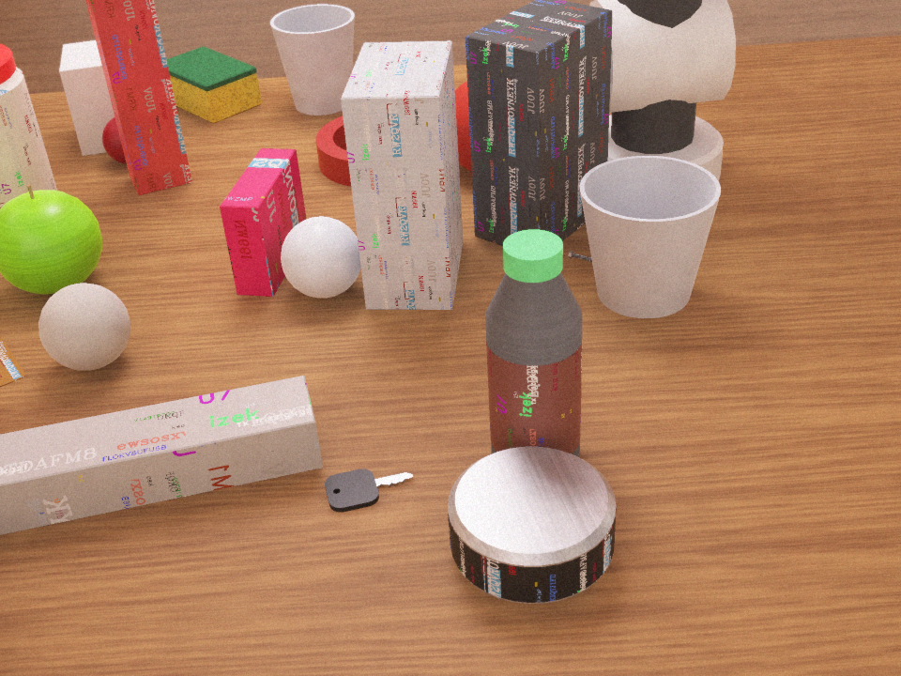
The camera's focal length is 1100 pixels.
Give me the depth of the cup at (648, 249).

around 0.692 m

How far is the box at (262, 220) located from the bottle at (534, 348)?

around 0.272 m

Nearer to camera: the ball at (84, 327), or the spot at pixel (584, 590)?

the spot at pixel (584, 590)

